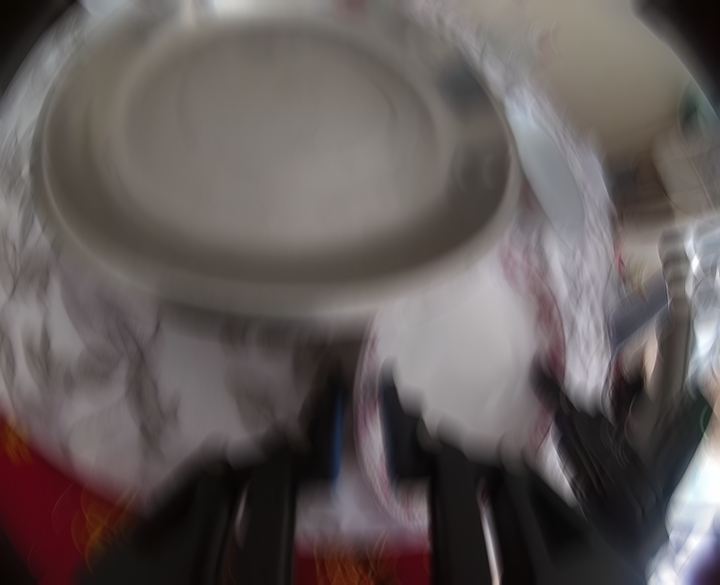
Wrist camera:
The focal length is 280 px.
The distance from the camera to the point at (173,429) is 3.8 inches.
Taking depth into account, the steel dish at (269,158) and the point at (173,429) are 4.9 inches apart.
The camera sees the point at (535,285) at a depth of 6.7 inches.
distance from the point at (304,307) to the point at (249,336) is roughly 2.4 inches
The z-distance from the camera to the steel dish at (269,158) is 3.8 inches.
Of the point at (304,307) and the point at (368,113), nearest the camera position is the point at (304,307).
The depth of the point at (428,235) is 4.3 inches.
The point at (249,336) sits 4.5 inches from the camera.
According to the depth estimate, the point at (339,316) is 2.7 inches from the camera.
